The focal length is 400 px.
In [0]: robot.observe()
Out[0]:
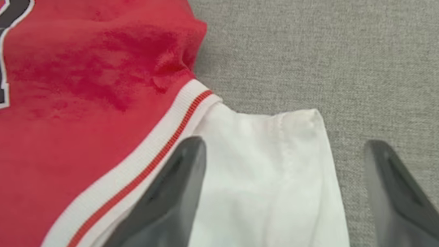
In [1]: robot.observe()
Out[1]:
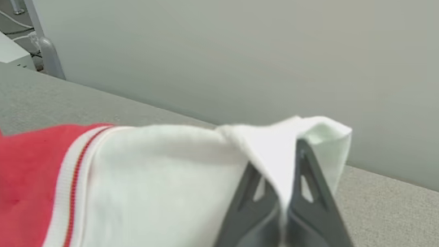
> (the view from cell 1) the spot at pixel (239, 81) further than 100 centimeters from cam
No
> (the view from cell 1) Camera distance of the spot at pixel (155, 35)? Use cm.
77.8 centimeters
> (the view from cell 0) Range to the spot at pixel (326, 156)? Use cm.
15.5 centimeters
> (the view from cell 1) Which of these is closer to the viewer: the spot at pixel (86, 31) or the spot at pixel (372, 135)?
The spot at pixel (372, 135)
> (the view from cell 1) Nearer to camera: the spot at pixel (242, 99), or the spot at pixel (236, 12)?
The spot at pixel (236, 12)
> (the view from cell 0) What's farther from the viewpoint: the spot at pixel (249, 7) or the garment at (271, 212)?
The spot at pixel (249, 7)
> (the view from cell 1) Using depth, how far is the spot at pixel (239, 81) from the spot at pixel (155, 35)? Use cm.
18.7 centimeters
